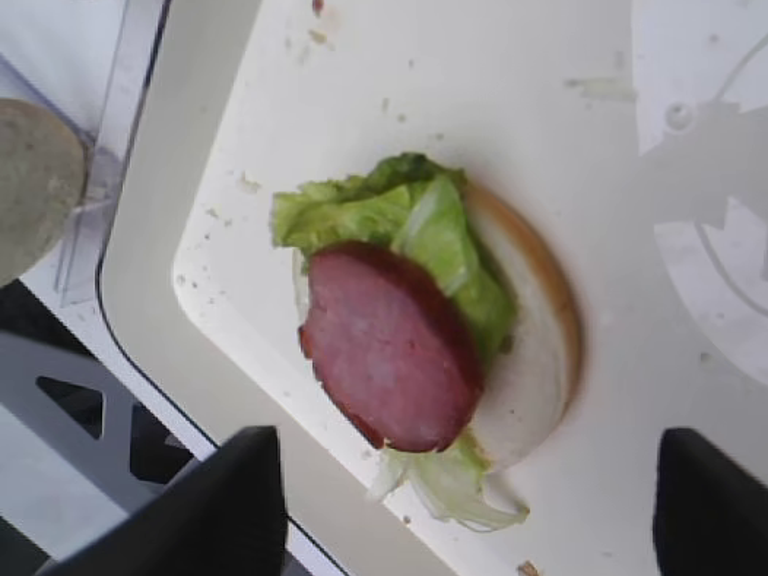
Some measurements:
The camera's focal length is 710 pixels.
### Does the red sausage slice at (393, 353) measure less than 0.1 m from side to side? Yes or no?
Yes

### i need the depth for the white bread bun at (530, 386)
Approx. 0.191 m

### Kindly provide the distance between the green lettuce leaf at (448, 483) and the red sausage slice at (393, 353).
Approx. 0.056 m

